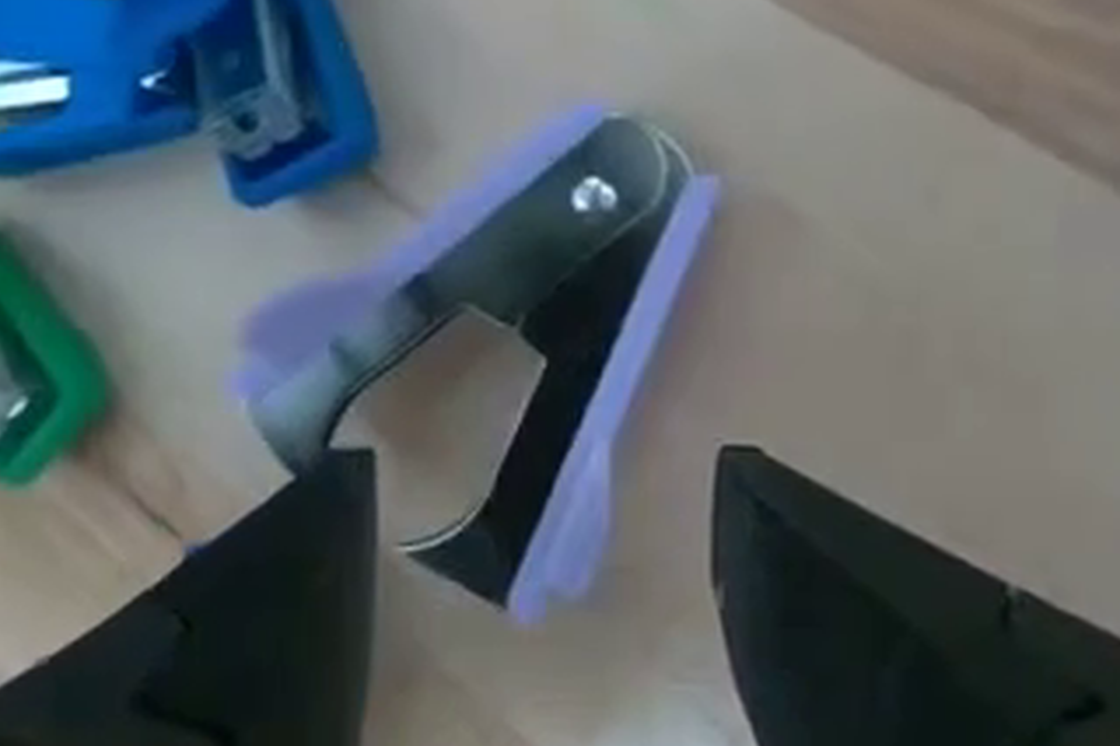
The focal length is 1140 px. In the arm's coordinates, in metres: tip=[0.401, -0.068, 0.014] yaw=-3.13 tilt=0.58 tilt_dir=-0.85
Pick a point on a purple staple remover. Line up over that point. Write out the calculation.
Purple staple remover: at (572, 373)
Where the gripper would land: (602, 482)
Gap right in the picture ≈ -0.003 m
Gap up in the picture ≈ 0.012 m
Picture right, in the arm's axes = (cos(yaw), sin(yaw)) = (cos(-3.13), sin(-3.13)) = (-1.000, -0.012)
Picture up, in the arm's axes = (-sin(yaw), cos(yaw)) = (0.012, -1.000)
Move = gap right × picture right + gap up × picture up = -0.003 × (-1.000, -0.012) + 0.012 × (0.012, -1.000) = (0.003, -0.012) m
Goal = tip + move = (0.401, -0.068) + (0.003, -0.012) = (0.404, -0.080) m
Distance to move = √(0.003² + (-0.012)²) = 0.012 m
Lined up already (within 0.02 m)? 0.012 < 0.02, so yes
